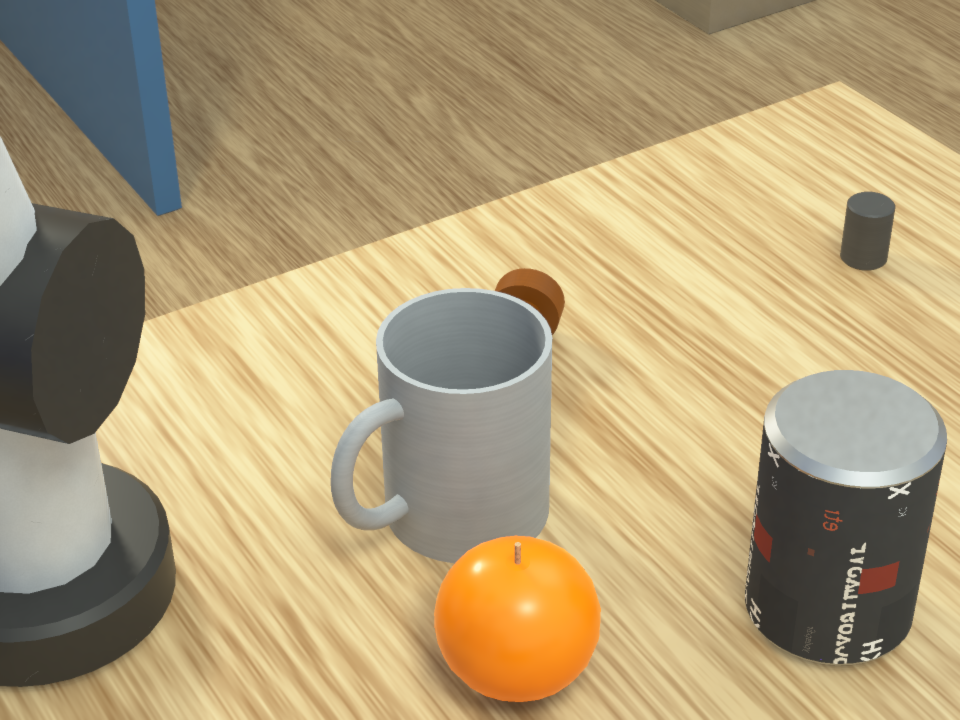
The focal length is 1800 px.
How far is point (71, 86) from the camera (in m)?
2.563
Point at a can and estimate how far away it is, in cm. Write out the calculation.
Position in the image: (842, 515)
Edge pixels: (829, 664), (862, 371)
Size in pixels = sqrt((862 - 829)^2 + (664 - 371)^2) = 295 px
True size ≈ 12.6 cm
Distance from the camera = focal length * true size / size in pixels = 1800 * 12.6 / 295 = 76.9 cm
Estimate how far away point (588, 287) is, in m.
1.004
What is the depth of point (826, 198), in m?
1.075
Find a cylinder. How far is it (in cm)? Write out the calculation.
Position in the image: (867, 230)
Edge pixels: (862, 269), (872, 192)
Size in pixels = sqrt((872 - 862)^2 + (269 - 192)^2) = 78 px
True size ≈ 4.3 cm
Distance from the camera = focal length * true size / size in pixels = 1800 * 4.3 / 78 = 99.2 cm
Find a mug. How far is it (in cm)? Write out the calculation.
Position in the image: (456, 437)
Edge pixels: (439, 560), (443, 290)
Size in pixels = sqrt((443 - 439)^2 + (560 - 290)^2) = 270 px
True size ≈ 12.4 cm
Distance from the camera = focal length * true size / size in pixels = 1800 * 12.4 / 270 = 82.7 cm
